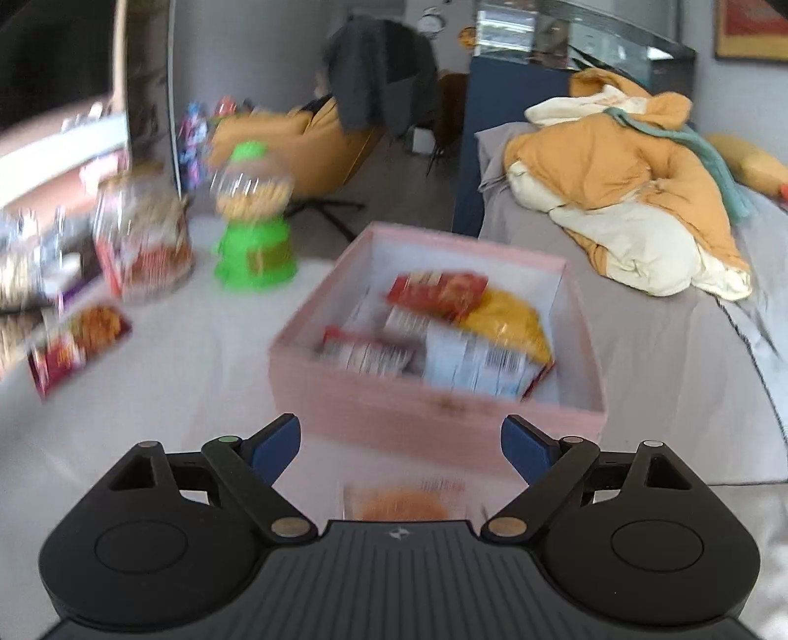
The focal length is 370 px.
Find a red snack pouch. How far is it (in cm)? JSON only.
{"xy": [449, 296], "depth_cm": 29.8}
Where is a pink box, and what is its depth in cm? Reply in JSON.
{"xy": [406, 416], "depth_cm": 20.1}
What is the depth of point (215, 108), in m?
2.40
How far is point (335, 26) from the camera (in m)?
3.73
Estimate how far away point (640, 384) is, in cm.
40.7
